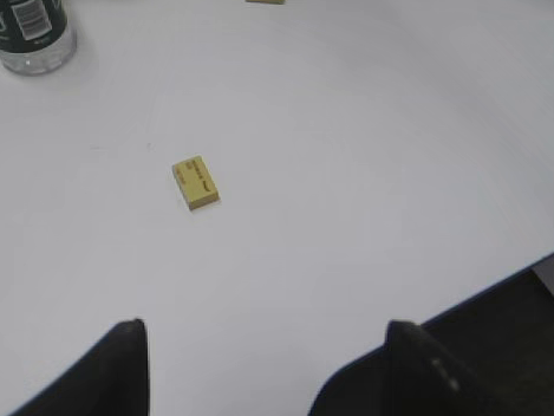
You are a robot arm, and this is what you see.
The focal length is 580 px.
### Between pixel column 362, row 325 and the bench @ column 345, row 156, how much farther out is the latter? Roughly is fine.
Around 6 centimetres

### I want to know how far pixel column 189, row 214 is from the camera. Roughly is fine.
Around 38 centimetres

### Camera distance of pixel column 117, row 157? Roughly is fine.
Around 40 centimetres

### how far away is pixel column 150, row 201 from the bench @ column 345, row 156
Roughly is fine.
Around 14 centimetres

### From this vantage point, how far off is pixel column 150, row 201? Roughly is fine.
Around 38 centimetres

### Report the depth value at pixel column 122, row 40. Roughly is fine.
Around 46 centimetres

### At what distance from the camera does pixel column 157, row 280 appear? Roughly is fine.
Around 36 centimetres

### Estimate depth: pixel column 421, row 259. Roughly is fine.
Around 38 centimetres

